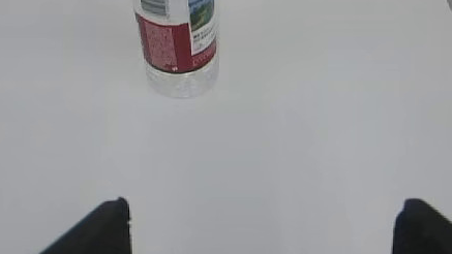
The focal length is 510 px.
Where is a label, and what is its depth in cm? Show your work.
Pixel: (175, 16)
Opposite edges: (138, 24), (215, 17)
Apparent size = √((215 - 138)² + (24 - 17)²) = 77 px
Physical size ≈ 5.7 cm
Depth = focal length · physical size / apparent size = 510 · 5.7 / 77 = 37.8 cm
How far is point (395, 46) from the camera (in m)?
0.48
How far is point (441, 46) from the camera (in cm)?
48.6
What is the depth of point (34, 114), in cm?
40.9
